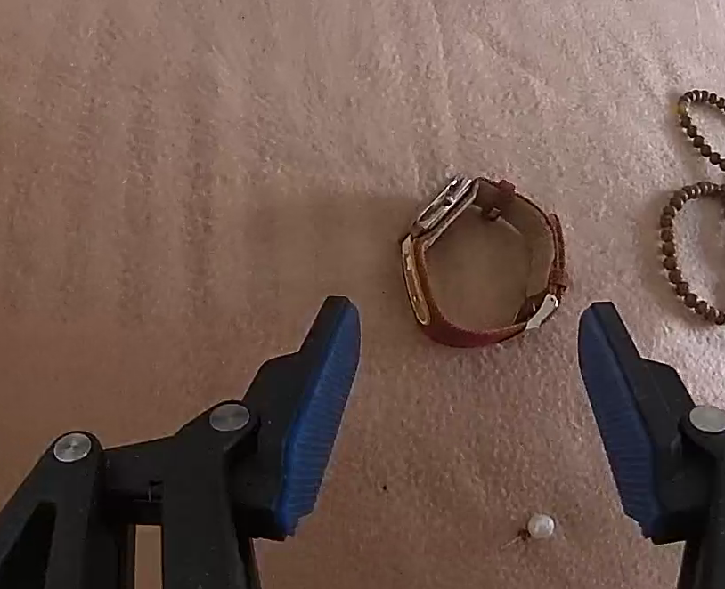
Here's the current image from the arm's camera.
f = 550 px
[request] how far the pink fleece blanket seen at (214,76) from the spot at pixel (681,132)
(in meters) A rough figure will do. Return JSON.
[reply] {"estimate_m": 0.23}
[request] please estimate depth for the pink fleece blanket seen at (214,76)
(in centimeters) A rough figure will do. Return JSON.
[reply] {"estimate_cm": 19}
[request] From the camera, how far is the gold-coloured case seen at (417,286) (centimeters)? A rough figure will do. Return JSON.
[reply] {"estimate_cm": 17}
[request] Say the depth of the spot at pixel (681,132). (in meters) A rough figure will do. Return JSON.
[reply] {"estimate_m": 0.24}
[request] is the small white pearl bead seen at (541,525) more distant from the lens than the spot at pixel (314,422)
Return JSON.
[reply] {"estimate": true}
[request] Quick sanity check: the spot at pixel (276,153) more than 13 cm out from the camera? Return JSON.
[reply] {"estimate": true}
